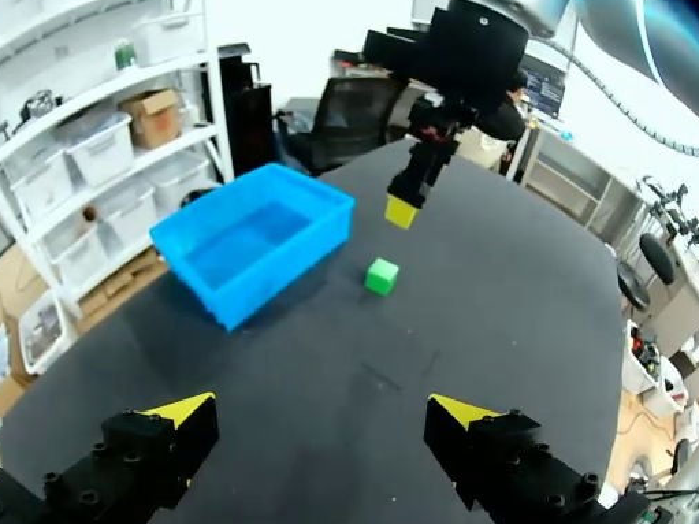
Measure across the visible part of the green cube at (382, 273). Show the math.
Physical span: about 4.3 cm
Edges: (374, 292), (389, 261)
Span in the image = sqrt((389 - 374)^2 + (292 - 261)^2) = 34 px
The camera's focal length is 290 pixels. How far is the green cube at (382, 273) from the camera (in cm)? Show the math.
Distance = focal length * physical span / span in the image = 290 * 4.3 / 34 = 36.7 cm
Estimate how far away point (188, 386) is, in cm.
27.2
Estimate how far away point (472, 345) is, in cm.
31.2
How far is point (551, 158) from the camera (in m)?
1.747
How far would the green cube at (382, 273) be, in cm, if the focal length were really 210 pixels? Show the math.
Distance = focal length * physical span / span in the image = 210 * 4.3 / 34 = 26.6 cm
